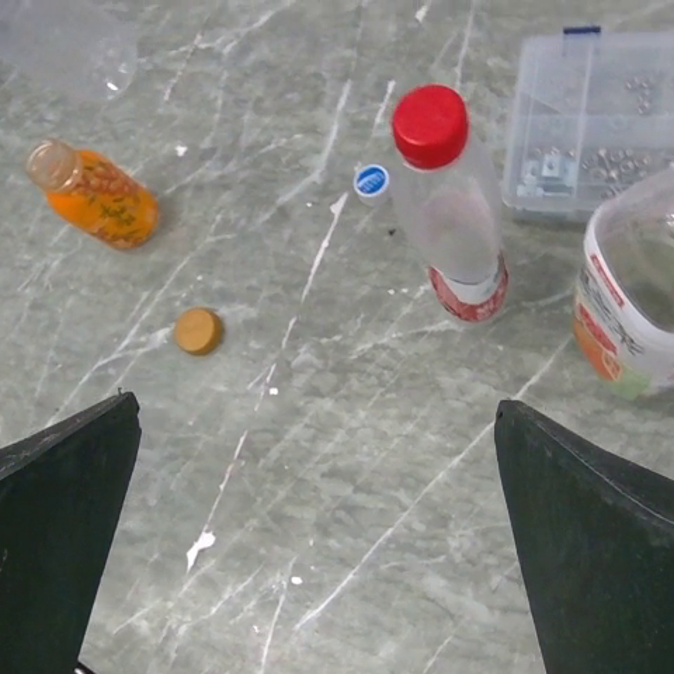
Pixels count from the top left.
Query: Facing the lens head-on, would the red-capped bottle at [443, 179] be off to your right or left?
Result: Left.
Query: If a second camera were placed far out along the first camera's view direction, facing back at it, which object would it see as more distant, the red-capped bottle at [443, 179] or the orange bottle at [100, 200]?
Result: The red-capped bottle.
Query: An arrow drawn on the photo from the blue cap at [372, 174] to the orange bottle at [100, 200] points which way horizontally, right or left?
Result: Left.
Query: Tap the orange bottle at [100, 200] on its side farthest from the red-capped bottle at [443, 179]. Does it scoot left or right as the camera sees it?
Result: Right.
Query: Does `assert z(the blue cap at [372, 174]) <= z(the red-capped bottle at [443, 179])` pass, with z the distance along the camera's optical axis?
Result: No.
